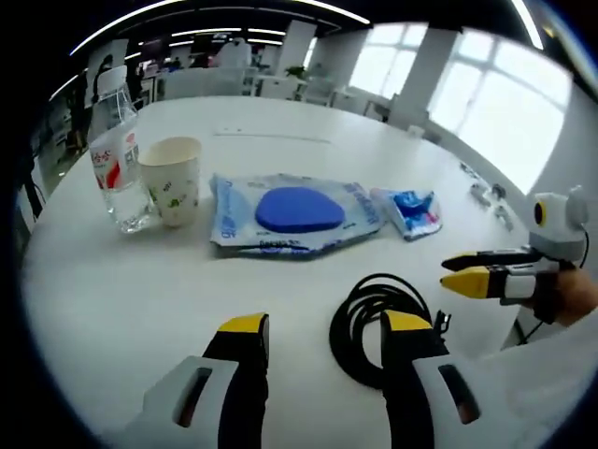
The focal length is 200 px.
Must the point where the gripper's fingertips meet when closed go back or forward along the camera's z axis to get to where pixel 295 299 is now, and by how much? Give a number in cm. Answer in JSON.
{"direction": "forward", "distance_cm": 4.3}

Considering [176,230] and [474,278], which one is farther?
[176,230]

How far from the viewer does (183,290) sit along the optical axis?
5.48 inches

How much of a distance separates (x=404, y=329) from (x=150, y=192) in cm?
23.1

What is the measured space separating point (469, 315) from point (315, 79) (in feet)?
10.66

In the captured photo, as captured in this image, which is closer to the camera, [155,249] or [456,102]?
[155,249]

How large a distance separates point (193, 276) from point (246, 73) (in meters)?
2.86

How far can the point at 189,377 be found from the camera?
4.6cm

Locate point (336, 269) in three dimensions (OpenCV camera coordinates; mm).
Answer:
(20, 41, 204)

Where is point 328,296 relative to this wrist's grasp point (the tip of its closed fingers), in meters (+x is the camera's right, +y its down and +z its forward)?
(0.013, 0.010, 0.055)

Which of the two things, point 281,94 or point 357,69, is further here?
point 357,69

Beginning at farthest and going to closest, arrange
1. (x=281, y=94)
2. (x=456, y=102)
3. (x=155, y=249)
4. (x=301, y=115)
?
(x=281, y=94) > (x=456, y=102) > (x=301, y=115) > (x=155, y=249)

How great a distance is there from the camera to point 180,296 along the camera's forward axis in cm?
13.5

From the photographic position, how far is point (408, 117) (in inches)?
46.94

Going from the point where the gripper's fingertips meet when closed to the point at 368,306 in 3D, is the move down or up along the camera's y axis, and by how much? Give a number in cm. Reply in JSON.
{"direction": "down", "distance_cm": 2.0}

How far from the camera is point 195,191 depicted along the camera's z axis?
17.5cm

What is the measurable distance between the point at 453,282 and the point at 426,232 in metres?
0.16

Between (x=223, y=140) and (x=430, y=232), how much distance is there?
1.432 feet

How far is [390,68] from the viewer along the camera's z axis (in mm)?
2407

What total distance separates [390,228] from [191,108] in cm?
73.7

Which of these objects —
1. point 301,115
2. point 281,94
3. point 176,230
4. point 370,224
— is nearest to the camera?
point 176,230

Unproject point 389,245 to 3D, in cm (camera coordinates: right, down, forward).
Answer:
(9.6, 2.0, 25.3)

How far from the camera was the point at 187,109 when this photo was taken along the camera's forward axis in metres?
0.49

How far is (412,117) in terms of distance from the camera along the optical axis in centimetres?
120.2

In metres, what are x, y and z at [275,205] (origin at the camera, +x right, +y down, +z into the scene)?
(-0.049, -0.030, 0.227)

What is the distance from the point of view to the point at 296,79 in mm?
2398

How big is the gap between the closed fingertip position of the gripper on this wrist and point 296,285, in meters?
0.06
